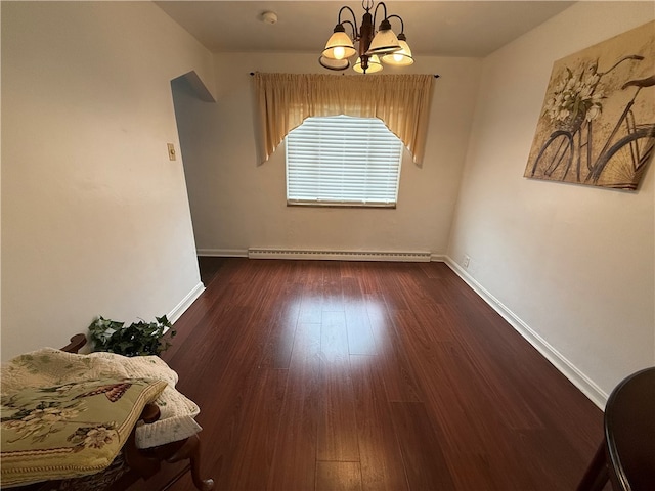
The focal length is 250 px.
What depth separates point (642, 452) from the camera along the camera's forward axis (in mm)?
591

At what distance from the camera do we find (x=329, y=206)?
3254mm

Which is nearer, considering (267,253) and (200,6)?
(200,6)

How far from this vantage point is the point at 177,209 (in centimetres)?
221

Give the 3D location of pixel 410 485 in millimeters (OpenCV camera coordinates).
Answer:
(360, 1036, 1098)

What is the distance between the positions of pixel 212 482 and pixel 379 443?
2.48ft

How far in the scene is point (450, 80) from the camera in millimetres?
2787

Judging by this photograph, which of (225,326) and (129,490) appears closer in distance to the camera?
(129,490)

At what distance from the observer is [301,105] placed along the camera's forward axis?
2816 millimetres

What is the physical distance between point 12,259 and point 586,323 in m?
2.95

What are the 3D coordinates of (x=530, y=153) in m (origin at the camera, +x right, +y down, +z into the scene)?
(1.64, -0.74, 2.05)

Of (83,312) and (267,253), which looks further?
(267,253)

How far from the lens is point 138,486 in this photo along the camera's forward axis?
107cm

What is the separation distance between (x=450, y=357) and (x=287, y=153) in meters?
2.66

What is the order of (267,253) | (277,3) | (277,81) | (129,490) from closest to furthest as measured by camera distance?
(129,490), (277,3), (277,81), (267,253)

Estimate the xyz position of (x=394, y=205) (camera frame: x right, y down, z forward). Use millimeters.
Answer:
(857, -517, 3250)

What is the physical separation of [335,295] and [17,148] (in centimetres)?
225

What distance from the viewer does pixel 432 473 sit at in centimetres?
114

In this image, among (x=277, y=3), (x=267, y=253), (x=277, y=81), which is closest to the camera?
(x=277, y=3)

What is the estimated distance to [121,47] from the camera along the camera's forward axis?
1.54 metres

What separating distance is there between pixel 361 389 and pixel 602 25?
2.63 metres

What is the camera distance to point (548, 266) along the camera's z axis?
6.16ft

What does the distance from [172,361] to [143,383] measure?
111 centimetres
